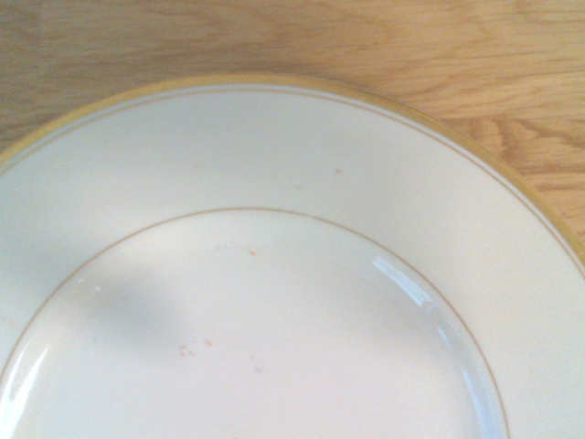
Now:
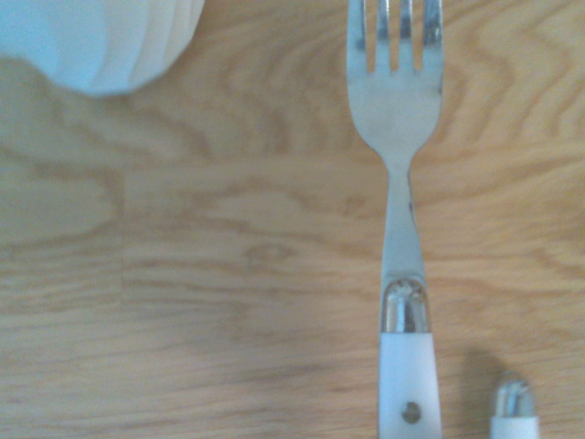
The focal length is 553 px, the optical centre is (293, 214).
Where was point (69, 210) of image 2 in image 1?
out of view
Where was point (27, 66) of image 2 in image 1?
out of view
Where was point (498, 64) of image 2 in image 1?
out of view
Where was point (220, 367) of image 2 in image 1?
out of view
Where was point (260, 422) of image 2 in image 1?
out of view
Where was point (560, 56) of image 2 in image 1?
out of view
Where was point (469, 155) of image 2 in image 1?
out of view
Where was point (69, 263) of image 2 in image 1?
out of view
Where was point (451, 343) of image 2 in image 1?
out of view
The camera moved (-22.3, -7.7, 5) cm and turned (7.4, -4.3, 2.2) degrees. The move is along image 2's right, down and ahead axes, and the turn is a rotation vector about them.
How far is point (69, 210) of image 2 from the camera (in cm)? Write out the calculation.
Same point in image 1: out of view, so can't triangulate
Depth by eye ≈ 19.8 cm
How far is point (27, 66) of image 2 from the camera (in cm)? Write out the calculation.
Same point in image 1: out of view, so can't triangulate
Depth by eye ≈ 20.7 cm
